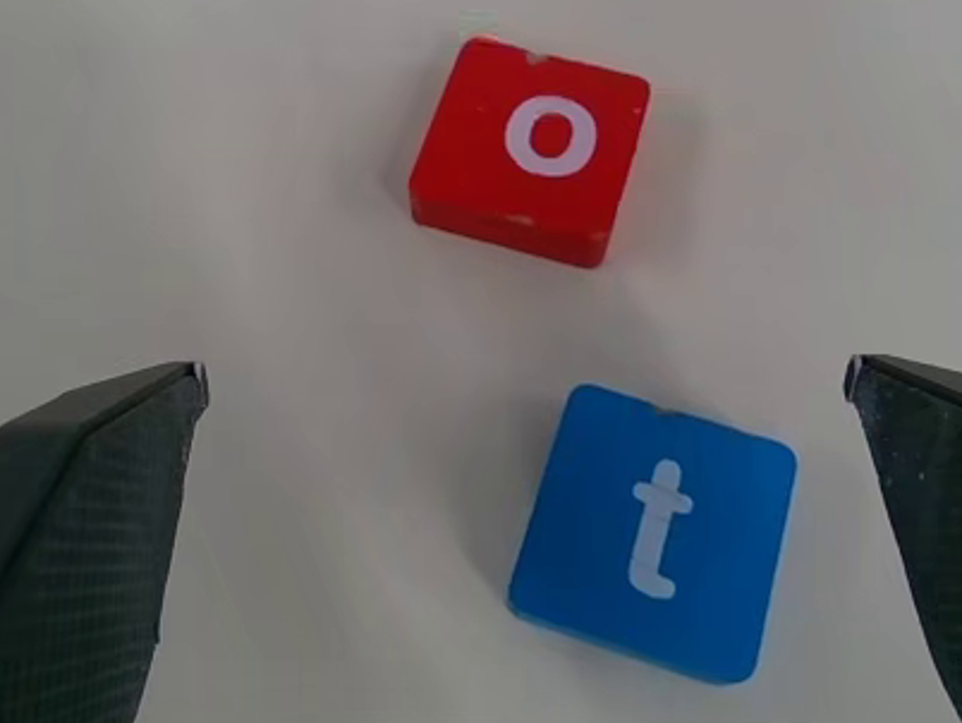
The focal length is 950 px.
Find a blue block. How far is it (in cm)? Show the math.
Location: (649, 554)
Opposite edges: (536, 497), (774, 571)
Span in the image = sqrt((774 - 536)^2 + (571 - 497)^2) = 249 px
True span ≈ 3.4 cm
Depth = focal length * true span / span in the image = 950 * 3.4 / 249 = 13.0 cm
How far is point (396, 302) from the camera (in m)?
0.170
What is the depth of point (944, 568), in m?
0.084
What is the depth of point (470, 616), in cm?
14.1
